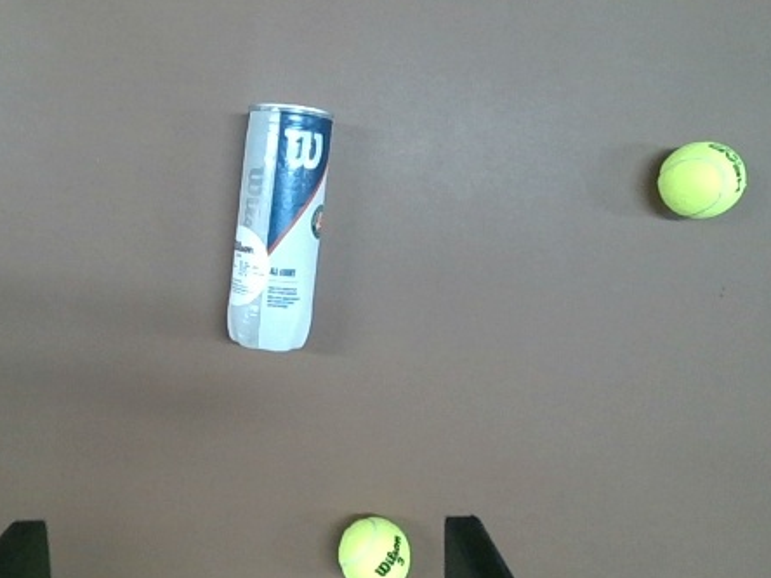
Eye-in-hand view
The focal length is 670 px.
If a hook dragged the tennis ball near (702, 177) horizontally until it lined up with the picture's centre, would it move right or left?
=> left
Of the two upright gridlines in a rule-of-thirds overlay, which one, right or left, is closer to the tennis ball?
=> right
